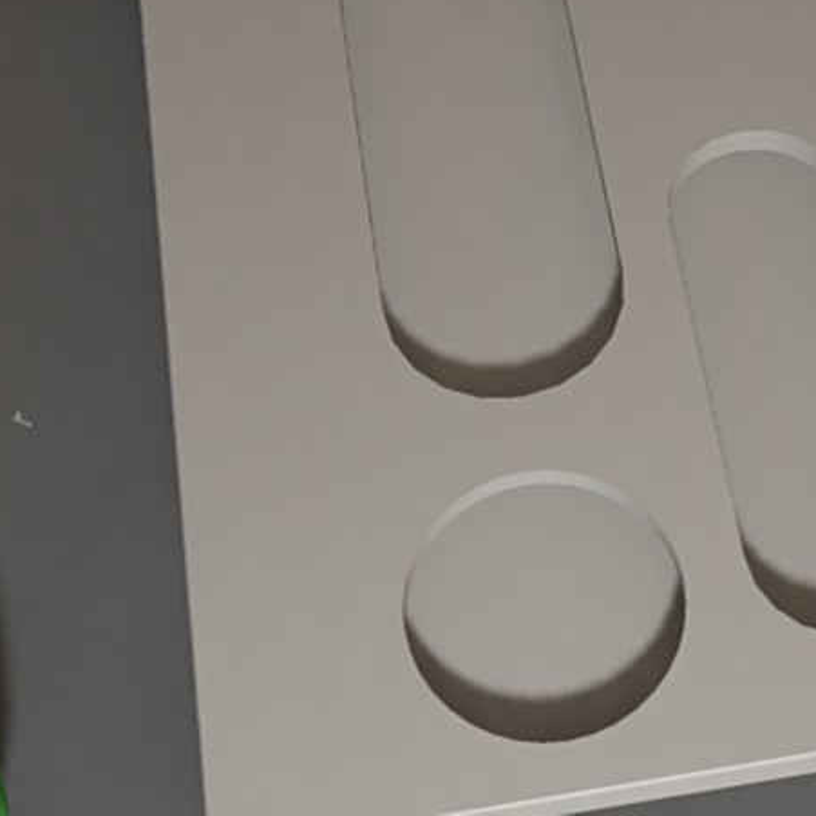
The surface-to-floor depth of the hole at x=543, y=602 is 0.006 m.
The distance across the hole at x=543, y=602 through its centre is 0.047 m.
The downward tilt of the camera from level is 65°.
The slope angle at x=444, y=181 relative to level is 0°.
